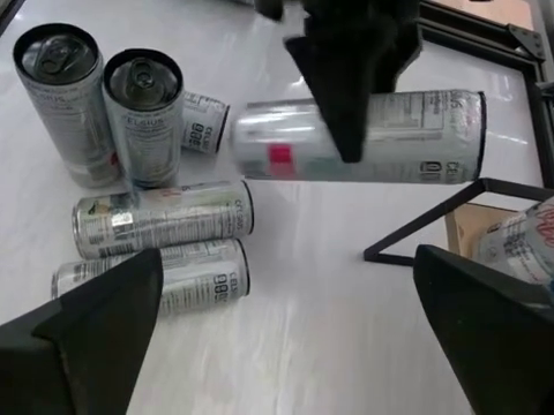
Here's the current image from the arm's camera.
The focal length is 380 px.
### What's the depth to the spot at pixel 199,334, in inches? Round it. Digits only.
14

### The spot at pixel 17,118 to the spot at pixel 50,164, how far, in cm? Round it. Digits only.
7

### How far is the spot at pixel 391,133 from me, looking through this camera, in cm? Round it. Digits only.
21

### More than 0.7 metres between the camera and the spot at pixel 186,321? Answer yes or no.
no

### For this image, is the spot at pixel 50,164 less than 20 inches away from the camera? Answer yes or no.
yes

